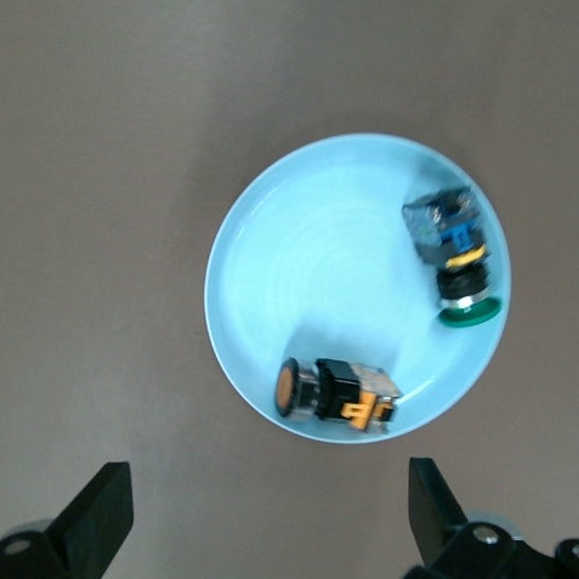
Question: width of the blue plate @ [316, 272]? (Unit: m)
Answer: 0.183

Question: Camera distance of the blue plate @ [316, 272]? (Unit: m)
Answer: 0.287

